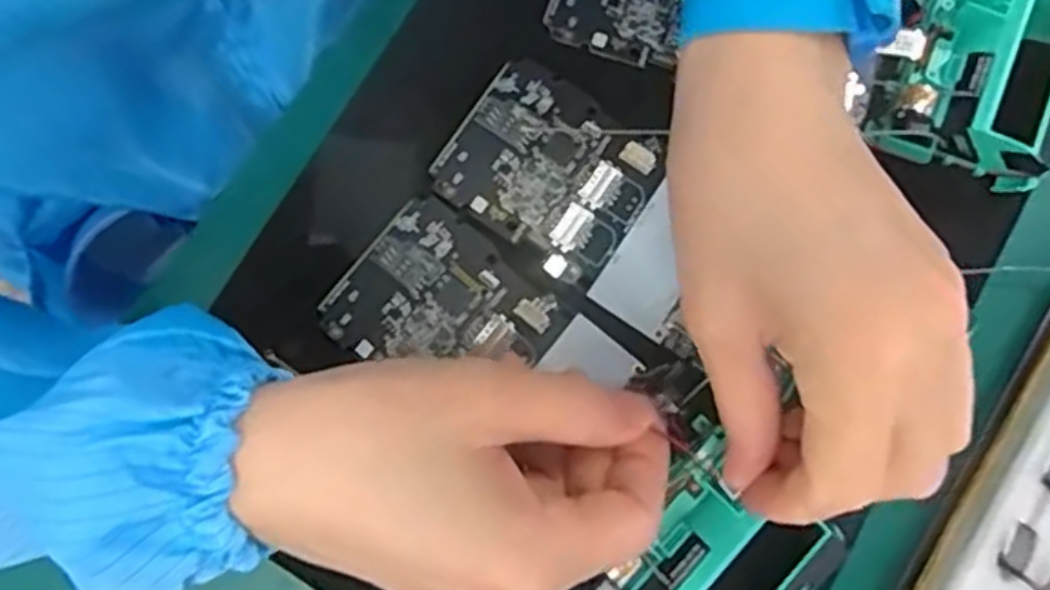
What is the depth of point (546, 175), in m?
0.332
